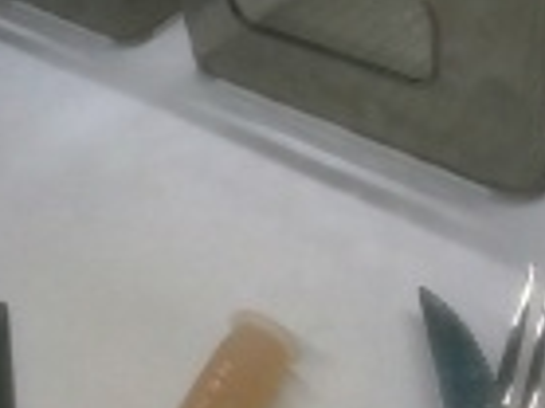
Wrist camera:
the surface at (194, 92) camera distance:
33.6 cm
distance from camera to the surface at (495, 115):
25.0 cm
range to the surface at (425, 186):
27.8 cm
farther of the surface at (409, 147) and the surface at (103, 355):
The surface at (409, 147)
